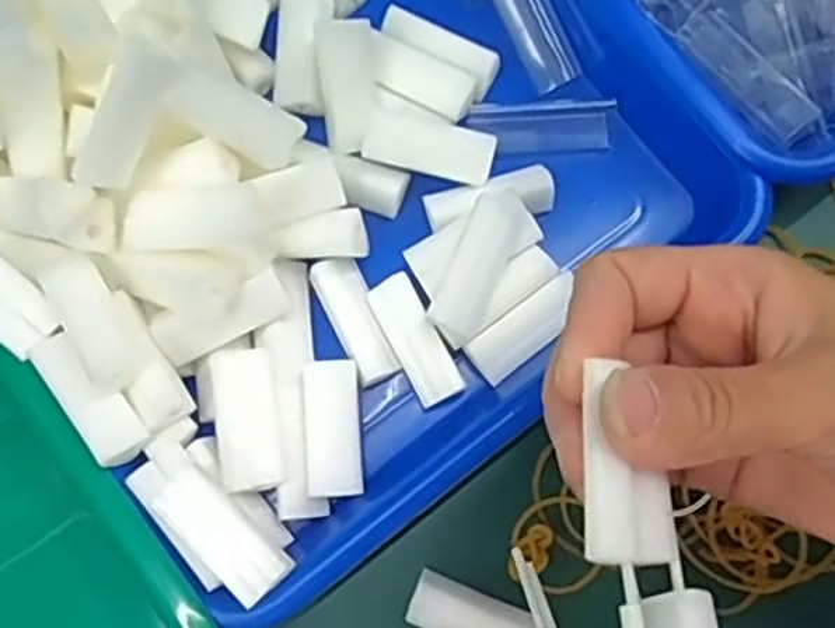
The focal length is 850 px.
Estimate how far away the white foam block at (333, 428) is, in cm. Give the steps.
Opposite edges: (329, 360), (336, 497)
Physical size: about 4.6 cm
Size in pixels = sqrt((336 - 329)^2 + (497 - 360)^2) = 137 px
Distance from the camera = focal length * physical size / size in pixels = 850 * 4.6 / 137 = 28.5 cm
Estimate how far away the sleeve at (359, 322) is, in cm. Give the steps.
Opposite edges: (326, 259), (385, 378)
Physical size: about 4.6 cm
Size in pixels = sqrt((385 - 326)^2 + (378 - 259)^2) = 133 px
Distance from the camera = focal length * physical size / size in pixels = 850 * 4.6 / 133 = 29.4 cm
